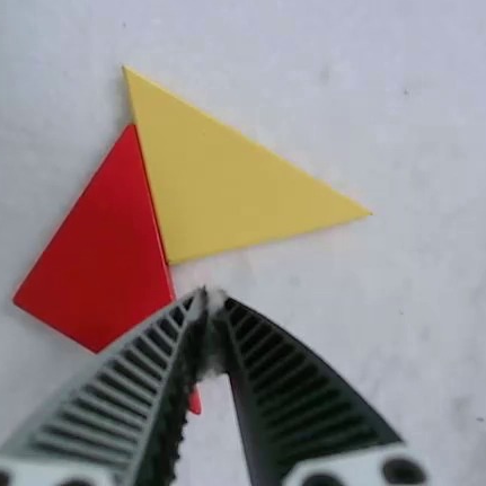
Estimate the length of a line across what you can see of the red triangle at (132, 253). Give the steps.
True span ≈ 3.7 cm
Opposite edges: (70, 211), (169, 278)
Apparent span = √((169 − 70)² + (278 − 211)²) = 120 px
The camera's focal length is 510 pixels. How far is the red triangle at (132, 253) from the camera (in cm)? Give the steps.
Distance from the camera = focal length × true span ÷ apparent span = 510 × 3.7 ÷ 120 = 15.7 cm
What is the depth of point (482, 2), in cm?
16.3
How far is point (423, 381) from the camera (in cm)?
15.8
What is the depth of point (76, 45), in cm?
16.5
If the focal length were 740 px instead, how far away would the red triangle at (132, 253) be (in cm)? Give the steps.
Distance from the camera = focal length × true span ÷ apparent span = 740 × 3.7 ÷ 120 = 22.8 cm
